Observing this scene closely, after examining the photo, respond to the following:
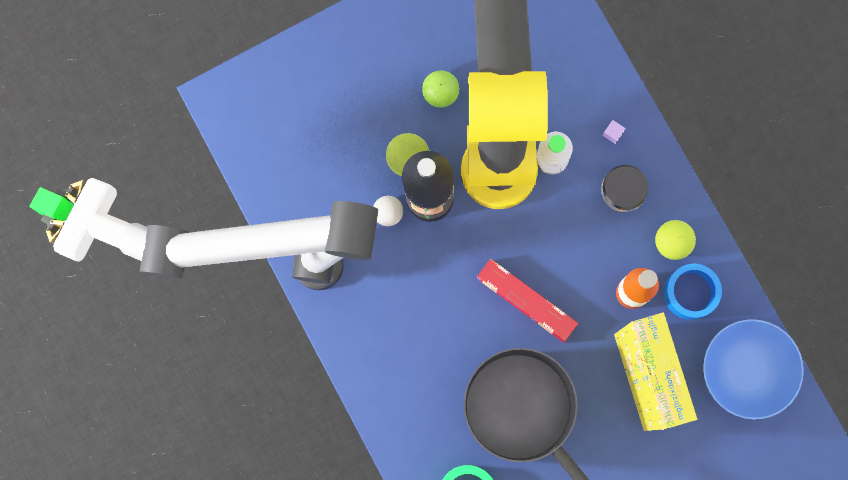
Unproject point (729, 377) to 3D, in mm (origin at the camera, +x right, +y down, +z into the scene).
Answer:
(560, 252, 2655)

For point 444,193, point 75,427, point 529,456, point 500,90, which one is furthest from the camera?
point 75,427

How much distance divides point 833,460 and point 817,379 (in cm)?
81.8

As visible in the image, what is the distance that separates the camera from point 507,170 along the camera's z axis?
2.50 meters

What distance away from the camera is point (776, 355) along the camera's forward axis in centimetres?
264.8

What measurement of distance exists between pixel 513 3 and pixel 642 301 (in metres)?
0.60

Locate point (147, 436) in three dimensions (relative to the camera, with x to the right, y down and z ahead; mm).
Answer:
(-657, 467, 3445)

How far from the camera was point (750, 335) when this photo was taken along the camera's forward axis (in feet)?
8.69

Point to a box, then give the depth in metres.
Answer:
(527, 300), 2.652 metres

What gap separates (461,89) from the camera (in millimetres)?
2747

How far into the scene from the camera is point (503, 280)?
2659 millimetres

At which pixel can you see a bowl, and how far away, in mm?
(753,369), 2656 mm

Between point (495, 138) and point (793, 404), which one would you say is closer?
point (495, 138)

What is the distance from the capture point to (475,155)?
251.4 centimetres

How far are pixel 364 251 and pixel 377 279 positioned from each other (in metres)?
0.57

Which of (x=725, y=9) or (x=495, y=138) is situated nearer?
(x=495, y=138)

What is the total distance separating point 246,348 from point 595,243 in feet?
3.61

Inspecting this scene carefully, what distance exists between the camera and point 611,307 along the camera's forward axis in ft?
8.80

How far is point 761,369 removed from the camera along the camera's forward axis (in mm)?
2656
